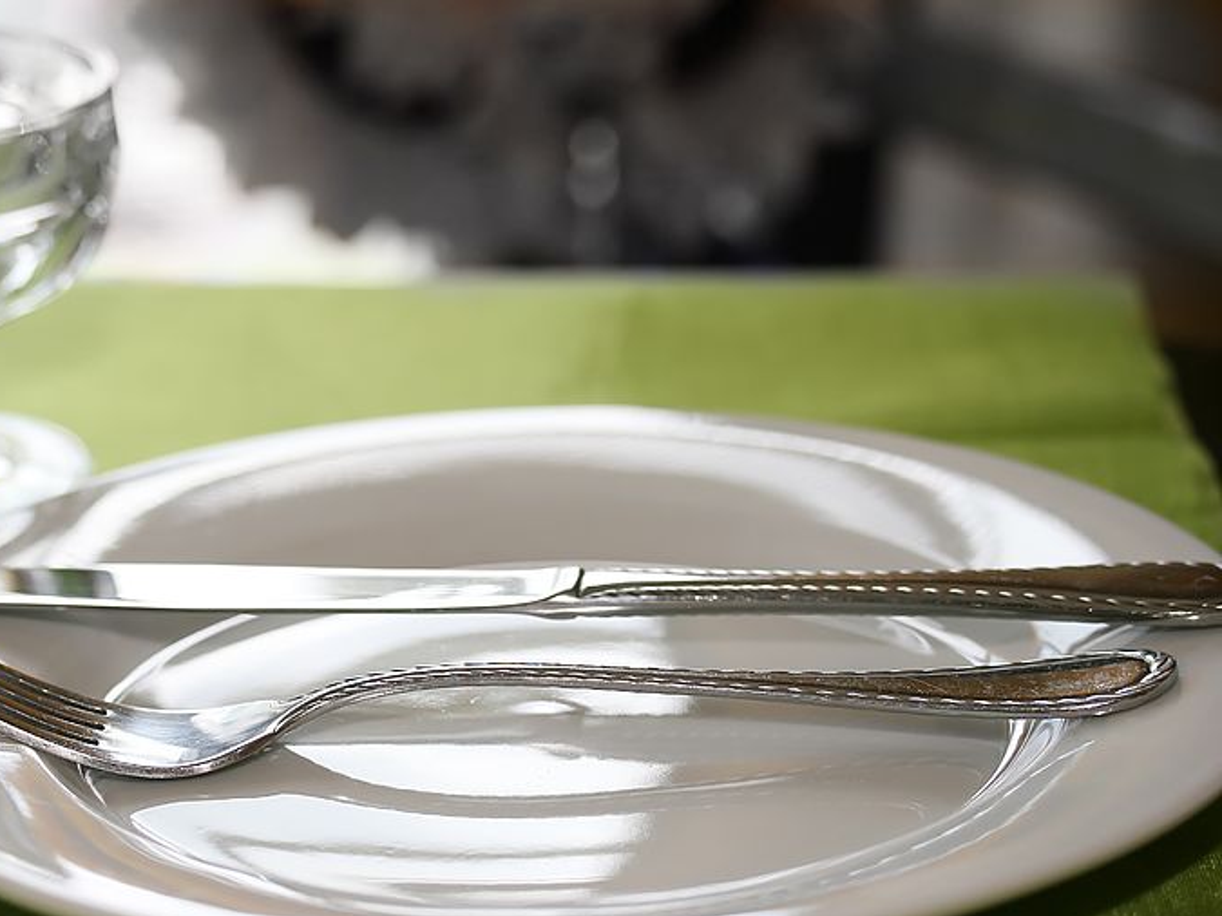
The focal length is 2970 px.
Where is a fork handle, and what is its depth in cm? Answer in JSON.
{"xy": [806, 687], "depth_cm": 44.3}
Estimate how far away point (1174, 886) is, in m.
0.434
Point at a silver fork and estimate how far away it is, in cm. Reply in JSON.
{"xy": [277, 717], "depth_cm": 44.4}
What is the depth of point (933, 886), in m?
0.389
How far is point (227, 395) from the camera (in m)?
0.631
